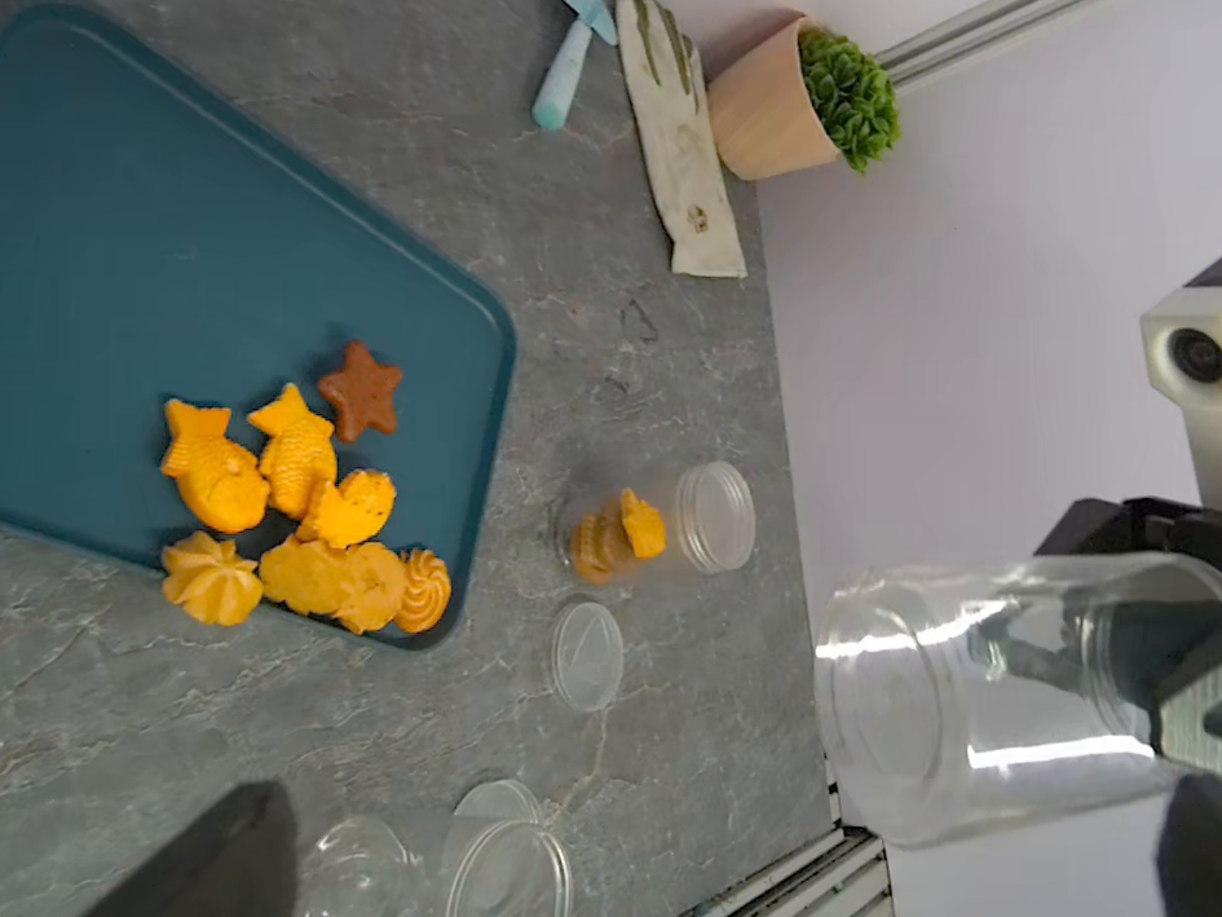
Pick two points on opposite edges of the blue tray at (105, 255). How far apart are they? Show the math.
True span ≈ 21.4 cm
Opposite edges: (93, 552), (238, 108)
Span in pixels = √((238 − 93)² + (552 − 108)²) = 467 px
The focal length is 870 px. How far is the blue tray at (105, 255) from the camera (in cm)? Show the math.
Distance from the camera = focal length × true span / span in pixels = 870 × 21.4 / 467 = 39.9 cm
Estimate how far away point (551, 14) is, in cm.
71.5
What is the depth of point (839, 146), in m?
0.85
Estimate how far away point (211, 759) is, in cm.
38.0
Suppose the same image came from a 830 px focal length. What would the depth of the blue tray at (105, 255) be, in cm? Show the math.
Distance from the camera = focal length × true span / span in pixels = 830 × 21.4 / 467 = 38.0 cm
